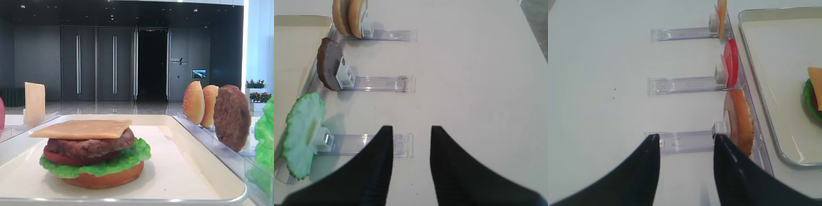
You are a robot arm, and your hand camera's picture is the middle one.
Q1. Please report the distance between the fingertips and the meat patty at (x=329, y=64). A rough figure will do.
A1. about 0.27 m

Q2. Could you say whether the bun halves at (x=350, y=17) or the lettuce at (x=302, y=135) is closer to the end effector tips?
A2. the lettuce

